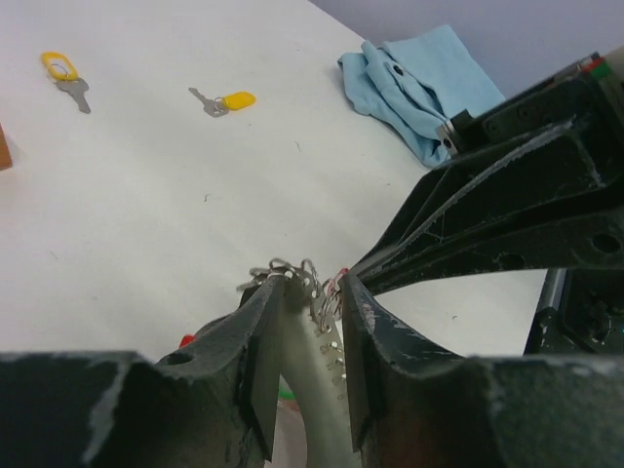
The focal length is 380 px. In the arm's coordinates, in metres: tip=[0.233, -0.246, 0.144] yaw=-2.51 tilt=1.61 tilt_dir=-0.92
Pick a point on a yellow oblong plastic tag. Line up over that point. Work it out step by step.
Yellow oblong plastic tag: pixel (241, 99)
Spot straight below the gripper: (249, 395)
Offset right in the picture ≈ -0.049 m
Offset up in the picture ≈ 0.322 m
Picture right, in the arm's axes = (cos(yaw), sin(yaw)) = (cos(-2.51), sin(-2.51)) = (-0.807, -0.590)
Picture up, in the arm's axes = (-sin(yaw), cos(yaw)) = (0.590, -0.807)
Move = offset right * picture right + offset up * picture up = -0.049 * (-0.807, -0.590) + 0.322 * (0.590, -0.807) = (0.230, -0.231) m
Goal = tip + move = (0.233, -0.246) + (0.230, -0.231) = (0.463, -0.477) m
Distance to move = sqrt(0.230^2 + (-0.231)^2) = 0.326 m
Lined up to begin with (within 0.02 m)? 0.326 >= 0.02, so no
